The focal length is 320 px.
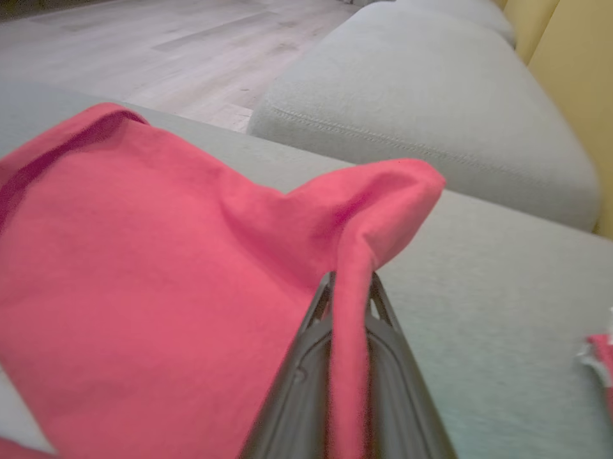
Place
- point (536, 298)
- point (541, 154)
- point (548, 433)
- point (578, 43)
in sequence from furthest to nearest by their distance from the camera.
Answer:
point (578, 43)
point (541, 154)
point (536, 298)
point (548, 433)

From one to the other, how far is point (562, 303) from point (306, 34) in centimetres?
222.3

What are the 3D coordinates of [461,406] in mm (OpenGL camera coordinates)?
(72, -83, -132)

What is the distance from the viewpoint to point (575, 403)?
0.444 ft

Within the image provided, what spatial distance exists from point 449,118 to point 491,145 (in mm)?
72

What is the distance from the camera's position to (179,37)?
1.708 metres

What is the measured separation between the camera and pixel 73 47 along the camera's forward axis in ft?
4.850

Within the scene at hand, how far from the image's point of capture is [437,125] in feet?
1.432

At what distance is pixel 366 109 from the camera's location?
45.4 centimetres

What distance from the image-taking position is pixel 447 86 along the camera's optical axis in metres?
0.511

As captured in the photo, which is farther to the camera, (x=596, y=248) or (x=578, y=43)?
(x=578, y=43)

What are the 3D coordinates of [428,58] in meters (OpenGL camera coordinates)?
(0.239, 0.335, -0.612)

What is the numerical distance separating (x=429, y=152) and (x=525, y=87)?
382 millimetres

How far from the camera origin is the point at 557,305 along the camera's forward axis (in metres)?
0.184

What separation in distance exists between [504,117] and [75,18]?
220.4 centimetres

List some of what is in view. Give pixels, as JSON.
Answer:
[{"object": "red garment", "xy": [128, 255]}]

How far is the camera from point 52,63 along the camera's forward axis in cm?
133.9

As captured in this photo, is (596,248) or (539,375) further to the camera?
(596,248)
